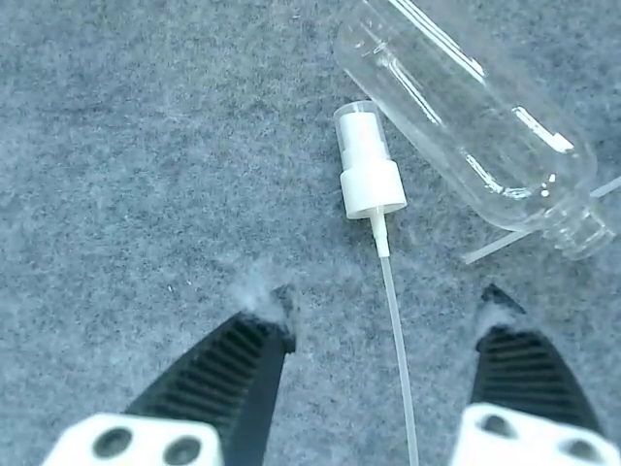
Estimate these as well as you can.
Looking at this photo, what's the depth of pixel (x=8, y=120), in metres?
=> About 0.204 metres
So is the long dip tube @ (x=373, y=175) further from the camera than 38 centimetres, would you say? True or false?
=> False
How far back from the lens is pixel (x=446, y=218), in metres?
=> About 0.172 metres
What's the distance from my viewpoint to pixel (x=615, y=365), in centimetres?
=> About 15.9 centimetres
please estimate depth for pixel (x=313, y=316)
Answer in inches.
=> About 6.9 inches
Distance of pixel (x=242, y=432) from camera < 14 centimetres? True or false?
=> True
